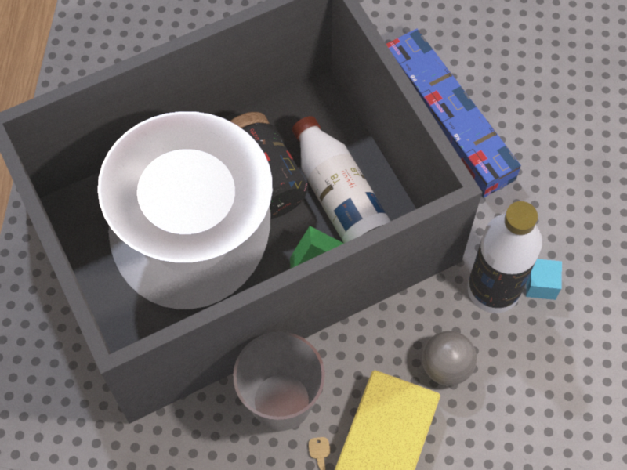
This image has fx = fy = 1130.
[request] Please tell me the depth of the ball @ (x=449, y=358) as seen from the camera. Use millimetres.
[reply] 1142 millimeters.
[request] i need the depth for the bottle @ (x=505, y=258)
Use millimetres.
[reply] 1100 millimeters.
[request] What's the depth to the plate @ (x=185, y=186)? Use millimetres.
[reply] 1153 millimeters.
[request] What distance separates the key @ (x=319, y=450) from the camera? Use millimetres.
[reply] 1154 millimeters.
